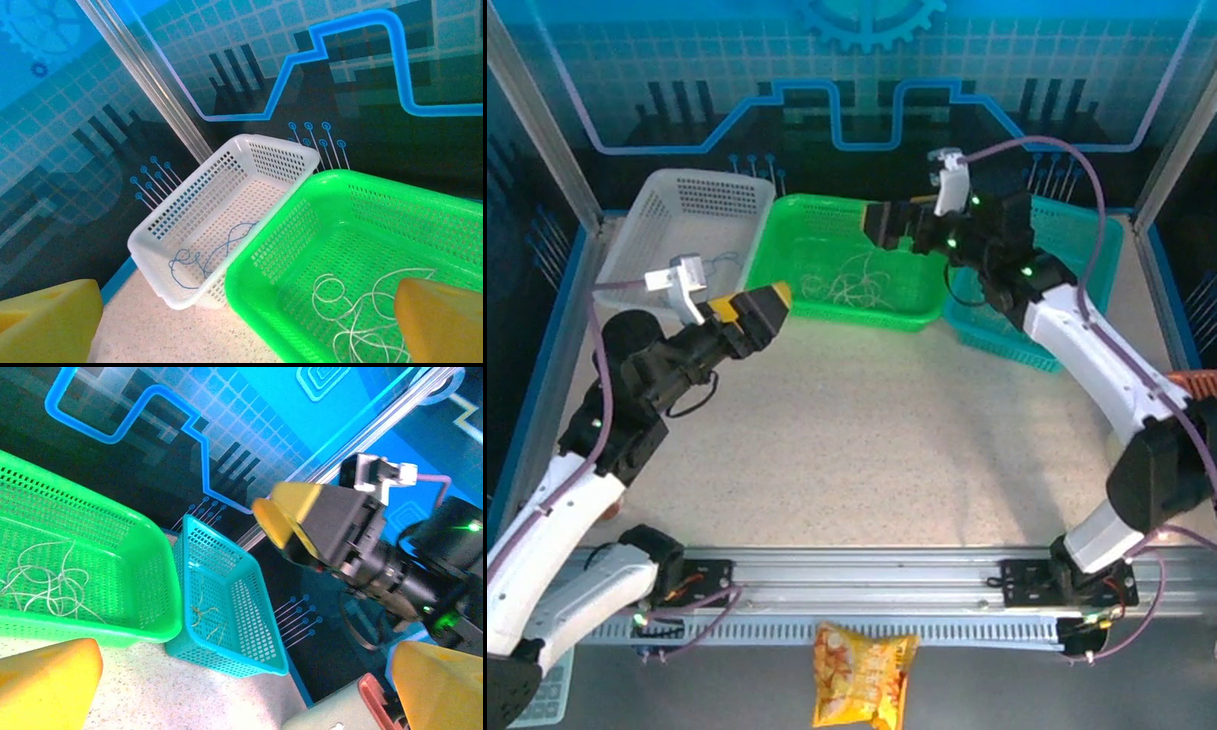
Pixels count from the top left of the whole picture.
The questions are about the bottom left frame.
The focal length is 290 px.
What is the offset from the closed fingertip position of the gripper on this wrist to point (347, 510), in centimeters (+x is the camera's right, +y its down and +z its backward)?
(7.8, -6.2, -12.7)

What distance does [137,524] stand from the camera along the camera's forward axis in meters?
0.564

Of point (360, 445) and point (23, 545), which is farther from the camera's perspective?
point (360, 445)

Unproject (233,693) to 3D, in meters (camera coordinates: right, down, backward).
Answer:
(-0.016, 0.290, -0.584)

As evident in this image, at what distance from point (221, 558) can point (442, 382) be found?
0.724 m

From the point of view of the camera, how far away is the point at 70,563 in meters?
0.491

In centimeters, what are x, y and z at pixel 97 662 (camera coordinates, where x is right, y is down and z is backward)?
(-4.6, 3.6, -9.3)

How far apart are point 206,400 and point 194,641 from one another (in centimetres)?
45.0

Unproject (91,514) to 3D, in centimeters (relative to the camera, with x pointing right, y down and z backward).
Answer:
(-26.5, -5.9, -51.7)

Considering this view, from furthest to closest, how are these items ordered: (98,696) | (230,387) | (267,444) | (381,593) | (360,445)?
(360,445) > (267,444) > (230,387) > (98,696) > (381,593)

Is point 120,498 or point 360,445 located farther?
point 360,445

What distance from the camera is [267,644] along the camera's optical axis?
63.9 cm

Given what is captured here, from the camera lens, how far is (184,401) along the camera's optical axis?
557mm

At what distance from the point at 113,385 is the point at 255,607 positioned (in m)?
0.539

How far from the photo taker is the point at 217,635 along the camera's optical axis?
25.94 inches

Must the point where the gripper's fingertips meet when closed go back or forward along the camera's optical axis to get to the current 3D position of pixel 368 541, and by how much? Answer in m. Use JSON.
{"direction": "forward", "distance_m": 0.146}

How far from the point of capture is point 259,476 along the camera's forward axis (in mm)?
811

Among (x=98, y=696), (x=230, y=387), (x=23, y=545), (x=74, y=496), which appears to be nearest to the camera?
(x=98, y=696)

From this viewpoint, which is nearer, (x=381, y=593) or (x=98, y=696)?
(x=381, y=593)

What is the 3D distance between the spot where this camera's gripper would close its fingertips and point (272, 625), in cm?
59.1

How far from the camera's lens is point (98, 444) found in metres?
0.548

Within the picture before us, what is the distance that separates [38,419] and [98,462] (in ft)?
0.402

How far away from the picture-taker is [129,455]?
0.595 meters

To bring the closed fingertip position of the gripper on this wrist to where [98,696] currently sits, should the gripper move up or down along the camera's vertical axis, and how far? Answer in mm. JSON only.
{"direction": "down", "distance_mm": 167}

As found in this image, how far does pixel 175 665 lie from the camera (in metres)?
0.524

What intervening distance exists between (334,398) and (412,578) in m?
0.577

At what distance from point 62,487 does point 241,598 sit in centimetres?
47.3
